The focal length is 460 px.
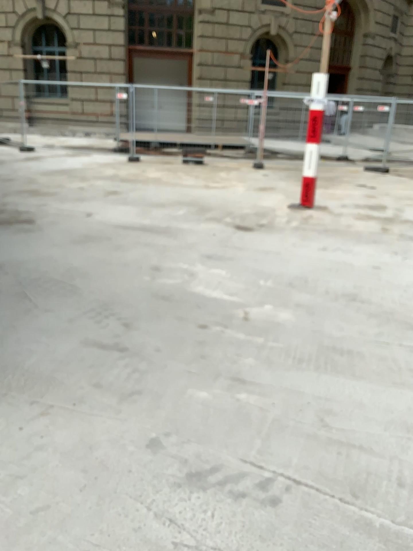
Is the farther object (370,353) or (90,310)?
(90,310)

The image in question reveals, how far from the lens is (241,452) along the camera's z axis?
2039 mm

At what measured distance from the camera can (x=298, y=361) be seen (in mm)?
2836

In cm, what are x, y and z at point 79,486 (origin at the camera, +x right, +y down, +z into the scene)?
(-50, 83, 180)

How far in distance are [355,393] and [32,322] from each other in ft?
6.85

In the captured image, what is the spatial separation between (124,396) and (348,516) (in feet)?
3.91

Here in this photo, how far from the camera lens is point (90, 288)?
3773 millimetres

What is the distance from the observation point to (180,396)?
7.97 feet

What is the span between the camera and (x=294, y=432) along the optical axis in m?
2.19

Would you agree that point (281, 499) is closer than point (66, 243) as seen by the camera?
Yes

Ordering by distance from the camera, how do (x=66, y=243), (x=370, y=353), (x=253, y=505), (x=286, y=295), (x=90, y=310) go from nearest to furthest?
(x=253, y=505), (x=370, y=353), (x=90, y=310), (x=286, y=295), (x=66, y=243)

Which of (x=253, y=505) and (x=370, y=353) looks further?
(x=370, y=353)

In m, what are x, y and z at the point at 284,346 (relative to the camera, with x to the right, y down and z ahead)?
(0.50, 0.47, 3.02)

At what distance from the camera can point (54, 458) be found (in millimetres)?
1934

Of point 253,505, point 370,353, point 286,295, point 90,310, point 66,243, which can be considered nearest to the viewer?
point 253,505

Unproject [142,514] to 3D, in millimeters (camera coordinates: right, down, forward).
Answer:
(-239, 876, 1688)

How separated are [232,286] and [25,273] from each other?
1.78 m

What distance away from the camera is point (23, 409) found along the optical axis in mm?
2234

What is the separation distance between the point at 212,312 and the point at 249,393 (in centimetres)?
108

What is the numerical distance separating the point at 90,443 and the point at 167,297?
5.84 feet

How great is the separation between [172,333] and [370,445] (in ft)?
4.75

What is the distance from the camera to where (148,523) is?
1655mm

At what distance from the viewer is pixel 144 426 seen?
7.13 feet
